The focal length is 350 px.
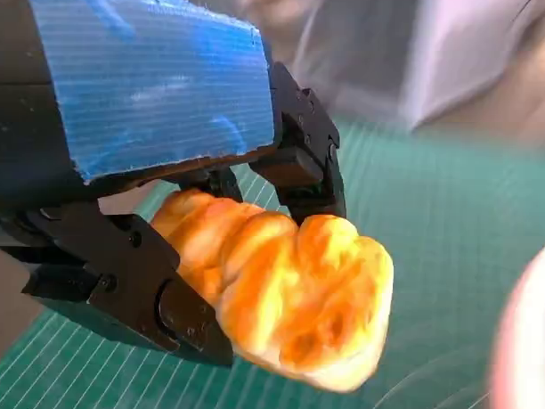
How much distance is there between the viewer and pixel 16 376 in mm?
181

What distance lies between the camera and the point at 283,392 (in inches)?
6.46

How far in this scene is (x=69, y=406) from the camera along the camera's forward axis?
0.553ft

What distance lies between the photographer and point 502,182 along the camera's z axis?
0.25 metres

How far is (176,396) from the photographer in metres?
0.17

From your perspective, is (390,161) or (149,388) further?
(390,161)

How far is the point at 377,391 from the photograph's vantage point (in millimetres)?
162

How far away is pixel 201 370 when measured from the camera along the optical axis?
17.5 centimetres

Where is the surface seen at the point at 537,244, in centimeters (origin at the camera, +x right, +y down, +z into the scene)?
(16.5, 2.5, 21.4)

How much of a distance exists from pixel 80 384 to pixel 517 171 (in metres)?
0.32

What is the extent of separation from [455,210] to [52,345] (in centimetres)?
26.4

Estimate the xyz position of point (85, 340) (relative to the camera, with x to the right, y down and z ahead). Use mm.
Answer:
(-104, 76, 191)

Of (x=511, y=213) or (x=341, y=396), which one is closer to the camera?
(x=341, y=396)

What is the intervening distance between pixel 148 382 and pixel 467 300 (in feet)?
0.58

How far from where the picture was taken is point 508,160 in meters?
0.27

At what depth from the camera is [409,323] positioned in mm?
185

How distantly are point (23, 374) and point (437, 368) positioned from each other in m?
0.21

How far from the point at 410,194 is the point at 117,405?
22.2cm

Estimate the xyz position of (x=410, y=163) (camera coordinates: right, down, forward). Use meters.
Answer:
(0.110, -0.033, 0.278)

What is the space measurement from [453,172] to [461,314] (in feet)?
0.40

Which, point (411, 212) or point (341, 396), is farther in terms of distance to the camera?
point (411, 212)
